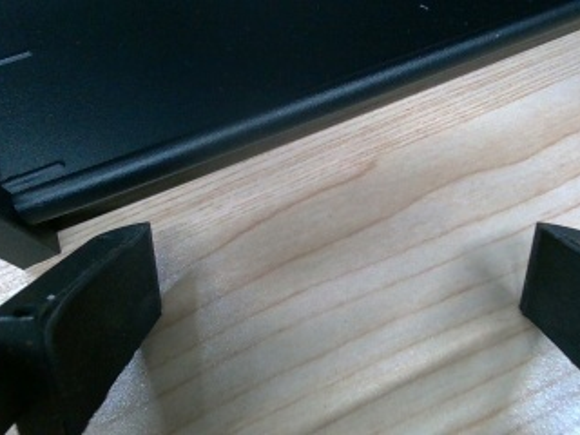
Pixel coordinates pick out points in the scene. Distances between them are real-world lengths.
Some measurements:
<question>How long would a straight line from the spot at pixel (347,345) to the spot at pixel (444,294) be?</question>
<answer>Around 3.5 centimetres.</answer>
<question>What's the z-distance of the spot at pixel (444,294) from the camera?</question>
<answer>Around 12.3 centimetres.</answer>
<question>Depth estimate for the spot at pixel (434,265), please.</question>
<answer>Around 12.7 centimetres.</answer>
